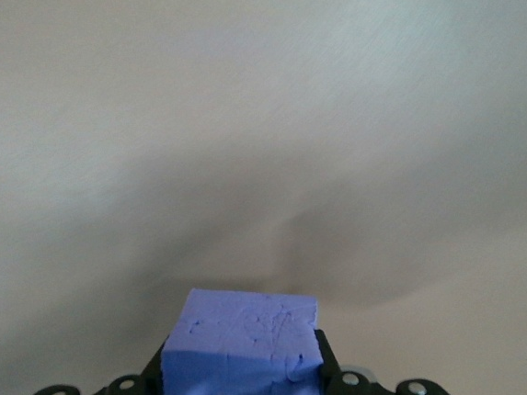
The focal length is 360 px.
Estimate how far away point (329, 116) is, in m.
0.220
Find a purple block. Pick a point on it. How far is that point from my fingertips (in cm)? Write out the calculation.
Where the fingertips would meet: pixel (247, 344), depth ≈ 16.4 cm
Purple block: pixel (243, 357), depth ≈ 12.0 cm
Forward = object depth - fingertip depth = 12.0 - 16.4 = -4.4 cm
Right of the fingertips ≈ 0.2 cm
Down from the fingertips ≈ -1.1 cm
Distance = sqrt(forward^2 + right^2 + down^2) = sqrt((-4.4)^2 + 0.2^2 + (-1.1)^2) = 4.5 cm
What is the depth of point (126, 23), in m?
0.209
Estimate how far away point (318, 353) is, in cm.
13.0
